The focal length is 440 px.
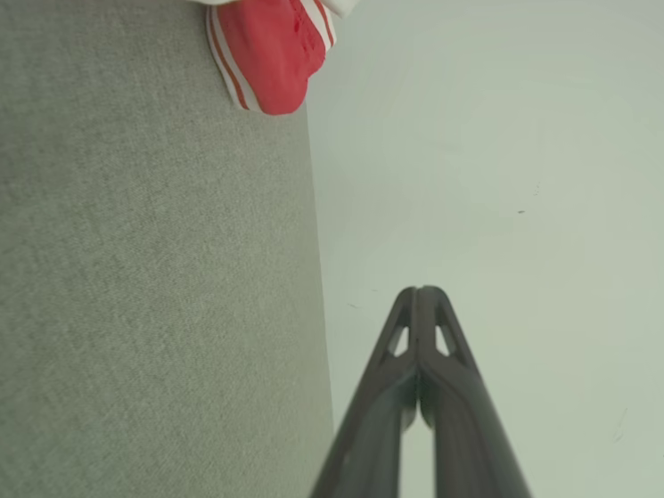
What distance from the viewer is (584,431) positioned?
0.658 meters

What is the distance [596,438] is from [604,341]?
20.1 centimetres

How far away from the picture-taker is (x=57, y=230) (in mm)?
132

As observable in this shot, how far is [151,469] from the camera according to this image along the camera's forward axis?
18.3cm

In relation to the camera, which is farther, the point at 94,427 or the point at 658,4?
the point at 658,4

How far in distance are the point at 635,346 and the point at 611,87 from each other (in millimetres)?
378

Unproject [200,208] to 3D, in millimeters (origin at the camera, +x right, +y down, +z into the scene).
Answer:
(-55, -18, 197)

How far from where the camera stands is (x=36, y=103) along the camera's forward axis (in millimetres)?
121

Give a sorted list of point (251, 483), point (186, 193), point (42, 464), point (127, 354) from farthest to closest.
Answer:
point (251, 483), point (186, 193), point (127, 354), point (42, 464)

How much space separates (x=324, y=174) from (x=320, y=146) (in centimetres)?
3.8

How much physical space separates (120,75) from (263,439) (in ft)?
0.772

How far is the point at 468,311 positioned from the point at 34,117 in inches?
23.45

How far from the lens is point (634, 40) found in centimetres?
42.4

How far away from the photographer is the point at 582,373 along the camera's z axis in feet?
2.026

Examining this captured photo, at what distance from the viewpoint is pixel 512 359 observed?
646 mm

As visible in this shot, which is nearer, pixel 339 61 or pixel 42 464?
pixel 42 464

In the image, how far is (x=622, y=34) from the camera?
0.425 m

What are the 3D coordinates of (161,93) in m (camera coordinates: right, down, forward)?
(-0.059, -0.055, 0.164)

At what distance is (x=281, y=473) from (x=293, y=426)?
0.114ft

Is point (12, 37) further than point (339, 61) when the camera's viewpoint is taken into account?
No

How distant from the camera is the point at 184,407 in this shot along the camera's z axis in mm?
200

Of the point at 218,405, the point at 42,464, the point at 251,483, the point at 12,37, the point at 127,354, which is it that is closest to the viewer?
the point at 12,37

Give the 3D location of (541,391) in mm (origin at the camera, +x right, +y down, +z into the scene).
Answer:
(338, 234, 653)
